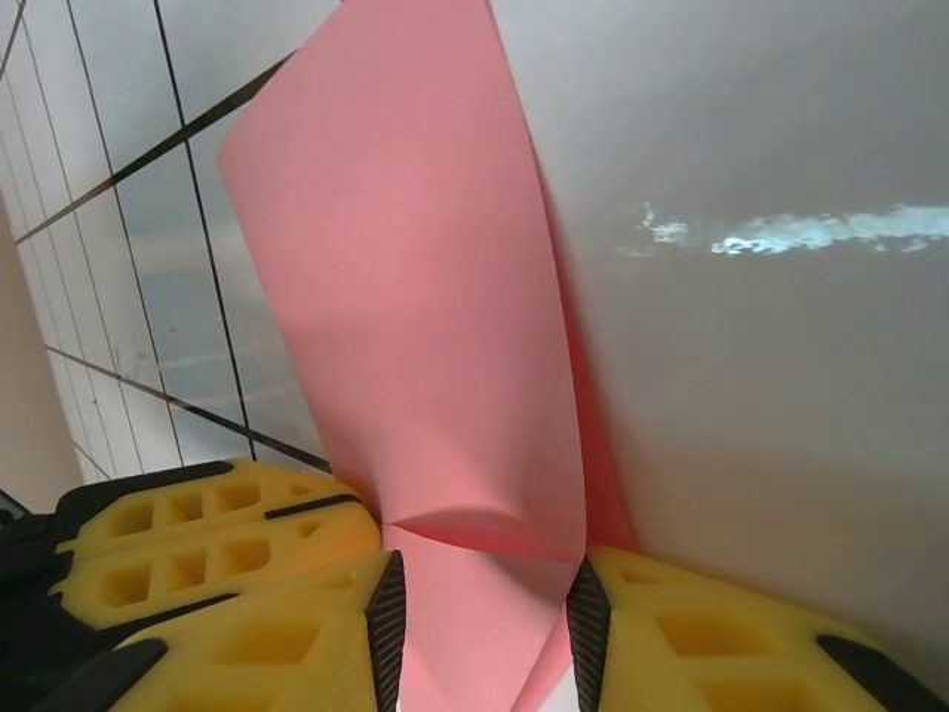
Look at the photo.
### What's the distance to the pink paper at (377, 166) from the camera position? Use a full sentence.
Seen from the camera, the pink paper at (377, 166) lies at a depth of 11.4 cm.

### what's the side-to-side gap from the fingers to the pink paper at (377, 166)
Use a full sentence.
Seen from the wrist camera, the pink paper at (377, 166) is offset from the fingertips by 2.1 cm to the left.

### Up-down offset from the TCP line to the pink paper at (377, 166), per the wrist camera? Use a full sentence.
On the wrist cam picture, the pink paper at (377, 166) is away from where the fingers aim, vertically, by 5.6 cm up.

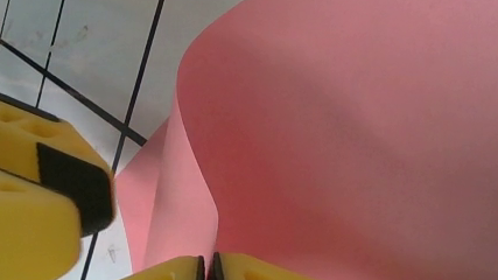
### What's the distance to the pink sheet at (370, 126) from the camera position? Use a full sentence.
Seen from the camera, the pink sheet at (370, 126) lies at a depth of 11.5 cm.

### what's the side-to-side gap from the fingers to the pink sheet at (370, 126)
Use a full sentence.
Seen from the wrist camera, the pink sheet at (370, 126) is offset from the fingertips by 4.0 cm to the right.

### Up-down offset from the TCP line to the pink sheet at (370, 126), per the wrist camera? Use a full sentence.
On the wrist cam picture, the pink sheet at (370, 126) is away from where the fingers aim, vertically, by 1.7 cm up.

